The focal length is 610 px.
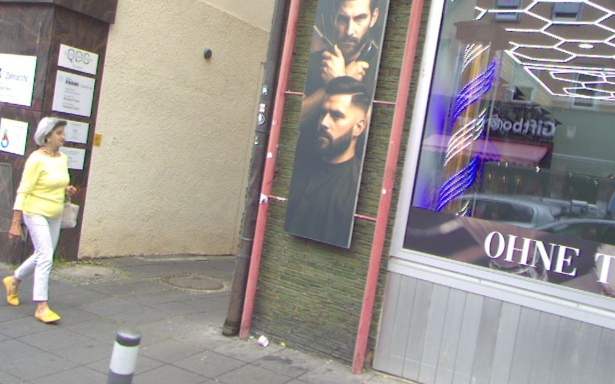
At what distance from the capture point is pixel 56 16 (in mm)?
6773

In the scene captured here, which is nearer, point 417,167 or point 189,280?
point 417,167

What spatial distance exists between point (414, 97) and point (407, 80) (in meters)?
0.14

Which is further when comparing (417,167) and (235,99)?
(235,99)

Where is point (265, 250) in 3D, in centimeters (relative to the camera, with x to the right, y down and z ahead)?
(-34, 46, 500)

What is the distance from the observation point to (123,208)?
7.92 m

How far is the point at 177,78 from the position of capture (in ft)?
27.4

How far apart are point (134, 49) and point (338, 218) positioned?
4375 mm

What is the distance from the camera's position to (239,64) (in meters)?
9.37

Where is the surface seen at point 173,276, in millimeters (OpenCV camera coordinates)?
(-1578, 971, 7294)

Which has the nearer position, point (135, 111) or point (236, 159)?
point (135, 111)

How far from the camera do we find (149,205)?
8299 millimetres

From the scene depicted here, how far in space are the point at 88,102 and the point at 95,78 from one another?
29cm

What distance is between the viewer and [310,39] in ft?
16.0

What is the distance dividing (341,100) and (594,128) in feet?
30.1

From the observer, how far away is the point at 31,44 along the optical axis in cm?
686

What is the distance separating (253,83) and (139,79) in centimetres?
227

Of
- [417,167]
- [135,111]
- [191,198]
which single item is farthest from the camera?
[191,198]

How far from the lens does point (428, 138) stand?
4312 mm

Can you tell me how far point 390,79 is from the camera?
176 inches

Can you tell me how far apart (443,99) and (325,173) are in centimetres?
107

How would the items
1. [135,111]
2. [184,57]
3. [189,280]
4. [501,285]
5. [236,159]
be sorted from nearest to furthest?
[501,285] → [189,280] → [135,111] → [184,57] → [236,159]

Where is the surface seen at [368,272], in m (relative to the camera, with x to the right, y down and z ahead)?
(0.45, 0.56, 4.40)
